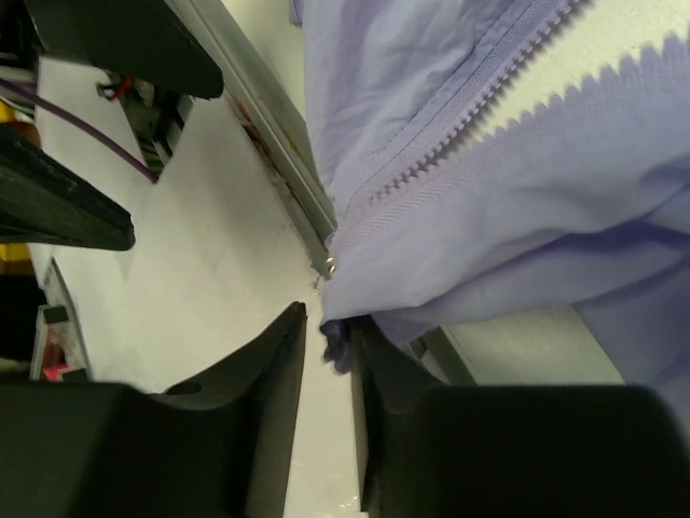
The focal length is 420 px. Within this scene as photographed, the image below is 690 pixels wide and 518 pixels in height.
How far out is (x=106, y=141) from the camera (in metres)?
0.335

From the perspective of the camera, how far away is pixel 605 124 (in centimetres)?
11.2

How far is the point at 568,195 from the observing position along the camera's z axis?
0.369ft

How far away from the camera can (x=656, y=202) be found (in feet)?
0.353

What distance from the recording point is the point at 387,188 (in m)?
0.154

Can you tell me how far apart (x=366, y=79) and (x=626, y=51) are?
83 mm

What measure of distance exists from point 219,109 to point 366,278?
0.624 ft

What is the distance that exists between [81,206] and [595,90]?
0.496ft

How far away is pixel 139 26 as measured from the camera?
0.159 m

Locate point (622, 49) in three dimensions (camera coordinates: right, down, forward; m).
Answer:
(0.079, -0.062, 0.120)

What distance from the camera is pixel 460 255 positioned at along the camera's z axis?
0.400 feet

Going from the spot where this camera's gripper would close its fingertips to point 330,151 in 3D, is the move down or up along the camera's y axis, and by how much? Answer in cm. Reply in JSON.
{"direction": "up", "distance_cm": 6.2}

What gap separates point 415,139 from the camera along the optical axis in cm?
15.8

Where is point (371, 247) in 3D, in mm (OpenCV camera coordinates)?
(9, -6, 141)

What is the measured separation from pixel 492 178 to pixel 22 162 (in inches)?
5.03

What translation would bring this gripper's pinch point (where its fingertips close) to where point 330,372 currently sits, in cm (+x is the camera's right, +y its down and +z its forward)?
(-0.2, 4.0, 7.3)

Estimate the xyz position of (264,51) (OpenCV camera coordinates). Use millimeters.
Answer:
(-45, -119, 233)

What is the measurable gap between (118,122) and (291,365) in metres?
0.378

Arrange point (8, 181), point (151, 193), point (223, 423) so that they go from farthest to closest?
point (151, 193)
point (8, 181)
point (223, 423)

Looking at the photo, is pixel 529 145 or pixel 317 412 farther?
pixel 317 412

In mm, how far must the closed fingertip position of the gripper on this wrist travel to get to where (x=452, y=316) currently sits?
43

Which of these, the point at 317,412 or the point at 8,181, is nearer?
the point at 8,181

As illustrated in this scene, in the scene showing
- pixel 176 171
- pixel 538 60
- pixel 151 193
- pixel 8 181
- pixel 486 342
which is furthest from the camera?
pixel 151 193

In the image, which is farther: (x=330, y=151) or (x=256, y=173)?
(x=256, y=173)

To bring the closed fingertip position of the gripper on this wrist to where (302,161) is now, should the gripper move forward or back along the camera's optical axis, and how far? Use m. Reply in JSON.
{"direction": "forward", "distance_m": 0.076}

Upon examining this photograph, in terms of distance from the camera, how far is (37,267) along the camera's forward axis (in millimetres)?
736

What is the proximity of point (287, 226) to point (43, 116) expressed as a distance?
1.900 feet
